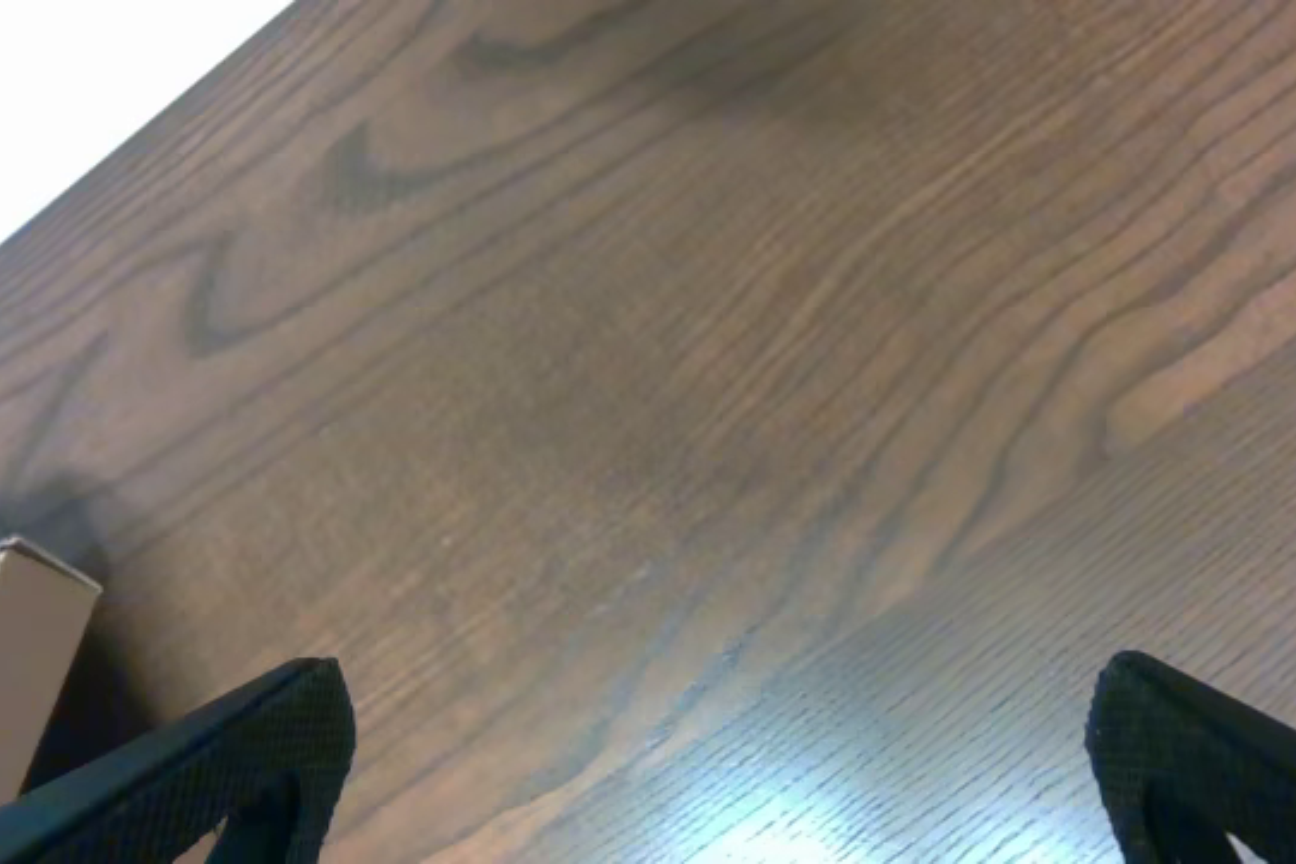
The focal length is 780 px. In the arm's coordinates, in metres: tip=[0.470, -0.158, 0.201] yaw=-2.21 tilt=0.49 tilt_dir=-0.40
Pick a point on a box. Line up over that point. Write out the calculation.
Box: at (27, 598)
Where the gripper would land: (785, 545)
Offset right in the picture ≈ -0.297 m
Offset up in the picture ≈ -0.023 m
Picture right, in the arm's axes = (cos(yaw), sin(yaw)) = (cos(-2.21), sin(-2.21)) = (-0.597, -0.803)
Picture up, in the arm's axes = (-sin(yaw), cos(yaw)) = (0.803, -0.597)
Move = offset right × picture right + offset up × picture up = -0.297 × (-0.597, -0.803) + (-0.023) × (0.803, -0.597) = (0.159, 0.252) m
Target = tip + move = (0.470, -0.158) + (0.159, 0.252) = (0.629, 0.094) m
Distance to move = √(0.159² + 0.252²) = 0.298 m
Lined up before the move (within 0.02 m)? 0.298 ≥ 0.02, so no
